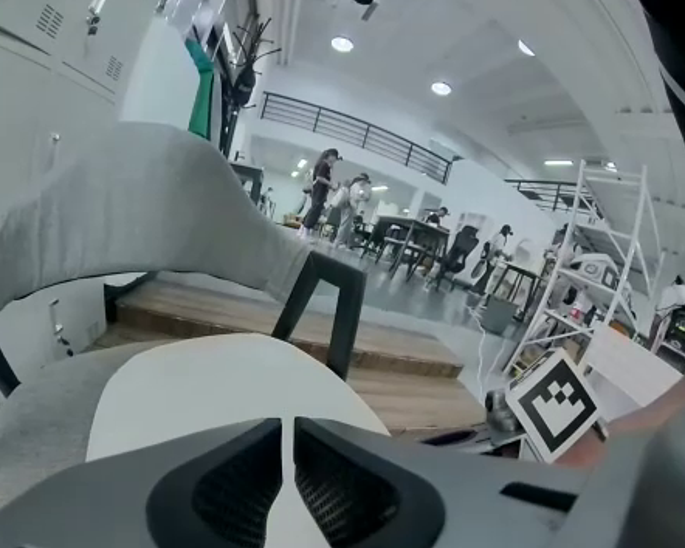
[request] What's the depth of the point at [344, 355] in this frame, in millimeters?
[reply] It's roughly 337 mm from the lens.
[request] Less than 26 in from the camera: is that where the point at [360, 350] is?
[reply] No
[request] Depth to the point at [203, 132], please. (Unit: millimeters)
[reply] Somewhere near 1302 mm.
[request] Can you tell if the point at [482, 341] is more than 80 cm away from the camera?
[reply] Yes
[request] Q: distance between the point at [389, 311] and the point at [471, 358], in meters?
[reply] Just about 0.893 m.
